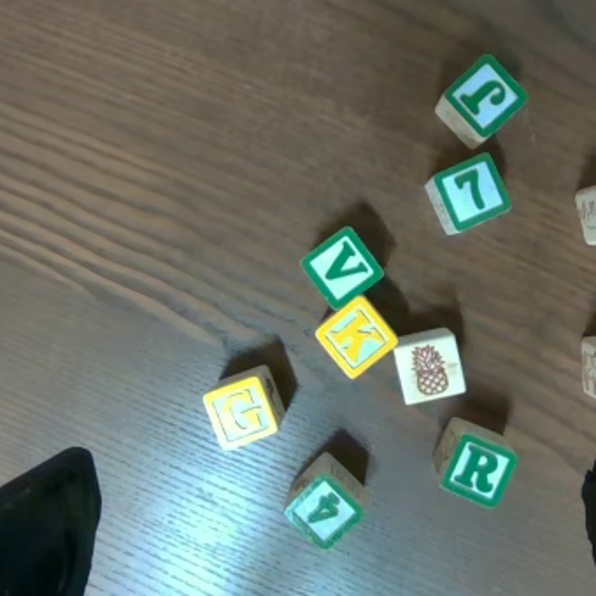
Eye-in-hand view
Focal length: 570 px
<question>Would the pineapple drawing appear on the right or left if this photo were shown mirrored?</question>
<answer>Left.</answer>
<question>Should the camera swing right or left to carry the pineapple drawing away from the centre of the view?</question>
<answer>Left.</answer>
